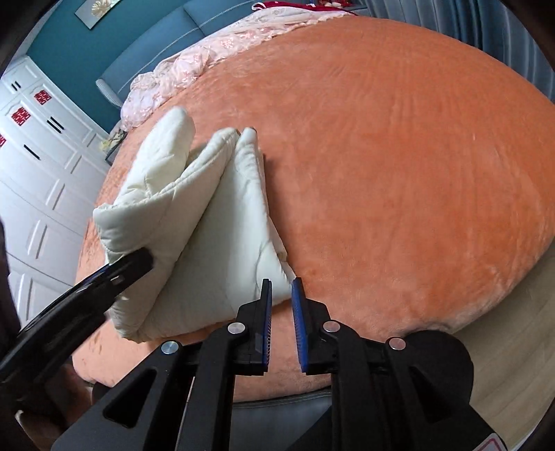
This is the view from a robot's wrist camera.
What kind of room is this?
It looks like a bedroom.
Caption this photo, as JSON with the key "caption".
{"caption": "A black gripper reaches towards a pale garment on a bed with an orange cover"}
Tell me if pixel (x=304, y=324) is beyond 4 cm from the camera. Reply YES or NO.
YES
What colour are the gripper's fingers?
The gripper's fingers are black.
